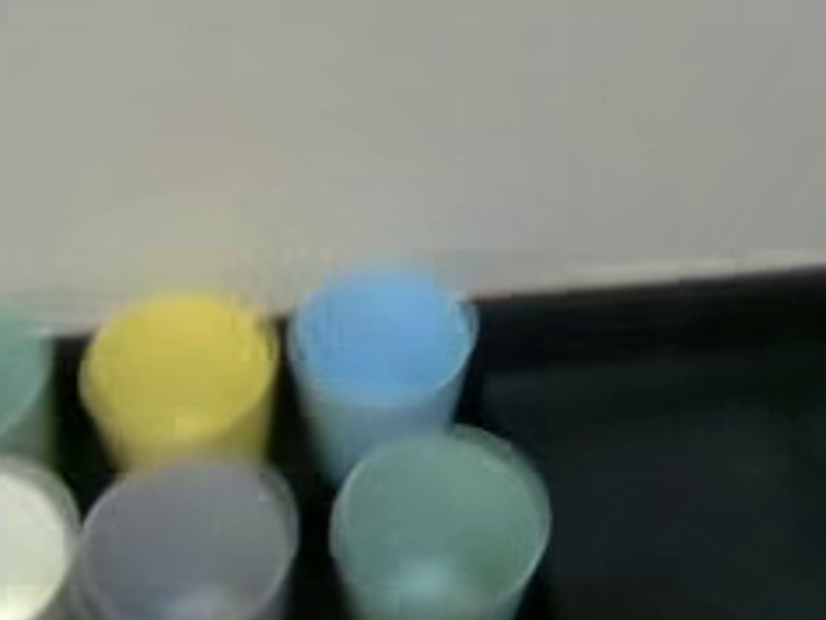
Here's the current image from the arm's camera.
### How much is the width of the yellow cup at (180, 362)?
approx. 7.8 centimeters

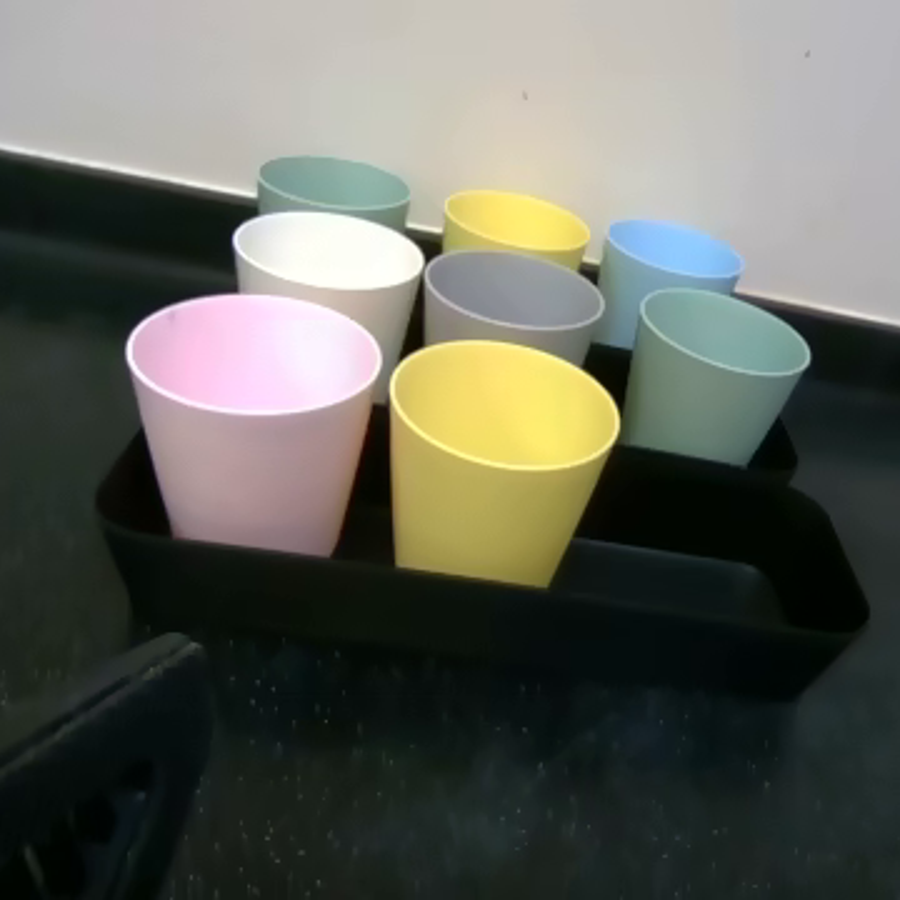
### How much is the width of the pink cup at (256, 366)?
approx. 6.6 centimeters

